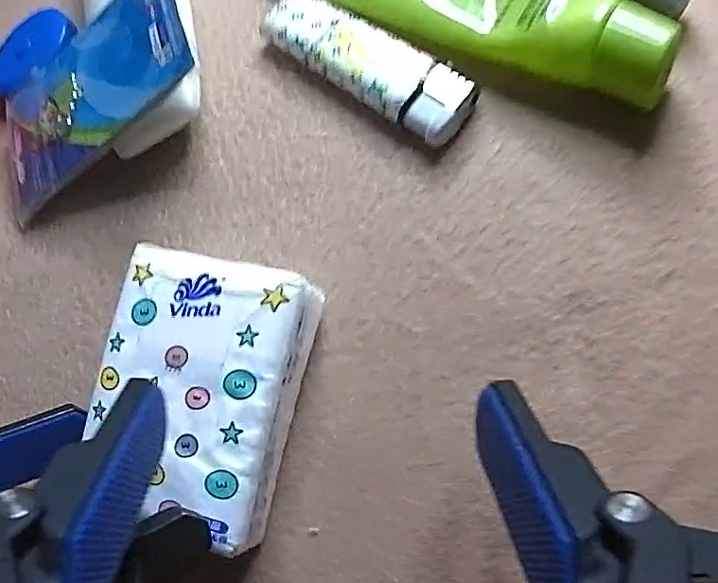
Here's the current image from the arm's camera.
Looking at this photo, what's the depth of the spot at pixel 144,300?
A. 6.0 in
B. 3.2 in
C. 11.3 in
A.
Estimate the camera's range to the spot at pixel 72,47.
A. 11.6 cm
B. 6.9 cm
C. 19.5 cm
C.
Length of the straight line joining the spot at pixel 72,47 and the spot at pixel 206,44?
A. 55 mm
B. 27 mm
A.
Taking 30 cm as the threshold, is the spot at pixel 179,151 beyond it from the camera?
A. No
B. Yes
A.
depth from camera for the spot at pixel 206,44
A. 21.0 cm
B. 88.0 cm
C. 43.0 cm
A.
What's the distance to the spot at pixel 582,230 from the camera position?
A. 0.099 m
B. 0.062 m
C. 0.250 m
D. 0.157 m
D.
